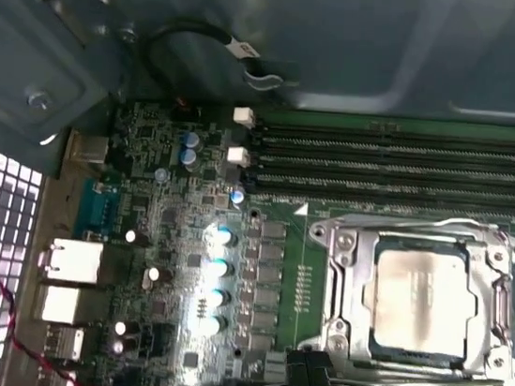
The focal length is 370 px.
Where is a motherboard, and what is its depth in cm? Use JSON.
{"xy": [408, 247], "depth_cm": 17.4}
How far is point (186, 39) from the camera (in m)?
0.151
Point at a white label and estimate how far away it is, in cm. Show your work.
Pixel: (241, 51)
Opposite edges: (230, 40), (250, 57)
Apparent size = sqrt((250 - 230)**2 + (57 - 40)**2) = 26 px
True size ~ 1.1 cm
Depth = focal length * true size / apparent size = 370 * 1.1 / 26 = 15.7 cm
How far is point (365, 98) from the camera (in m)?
0.188
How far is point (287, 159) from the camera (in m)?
0.189
